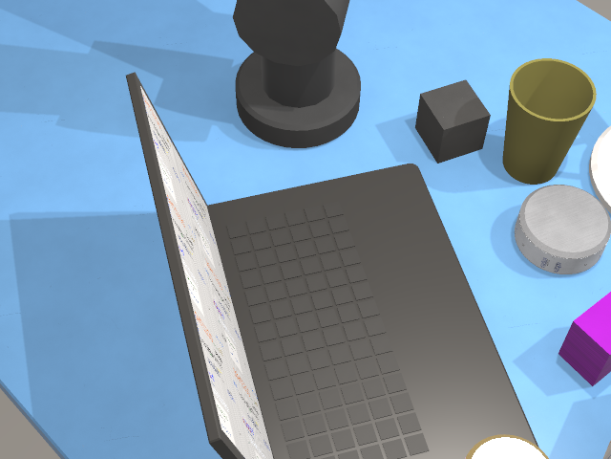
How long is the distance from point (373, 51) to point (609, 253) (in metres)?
0.342

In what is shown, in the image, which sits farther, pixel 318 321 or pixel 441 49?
pixel 441 49

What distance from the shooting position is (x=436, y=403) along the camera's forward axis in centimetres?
82.9

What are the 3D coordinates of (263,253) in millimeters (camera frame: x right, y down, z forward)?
(-39, 23, 914)

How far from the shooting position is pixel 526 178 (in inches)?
38.31

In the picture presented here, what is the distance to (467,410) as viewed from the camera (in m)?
0.826

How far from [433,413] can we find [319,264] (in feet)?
0.578

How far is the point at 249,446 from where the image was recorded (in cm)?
69.8

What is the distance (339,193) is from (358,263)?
0.271ft

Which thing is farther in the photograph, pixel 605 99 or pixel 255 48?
pixel 605 99

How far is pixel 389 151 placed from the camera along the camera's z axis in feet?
3.292

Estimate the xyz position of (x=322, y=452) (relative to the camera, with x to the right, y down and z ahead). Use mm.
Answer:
(14, 182, 802)

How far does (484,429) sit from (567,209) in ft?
0.761

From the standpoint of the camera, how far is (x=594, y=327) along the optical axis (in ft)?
2.692

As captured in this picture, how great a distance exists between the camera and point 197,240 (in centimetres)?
79.5

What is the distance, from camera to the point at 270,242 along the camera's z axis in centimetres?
92.3

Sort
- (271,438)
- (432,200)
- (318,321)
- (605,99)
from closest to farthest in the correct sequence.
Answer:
1. (271,438)
2. (318,321)
3. (432,200)
4. (605,99)
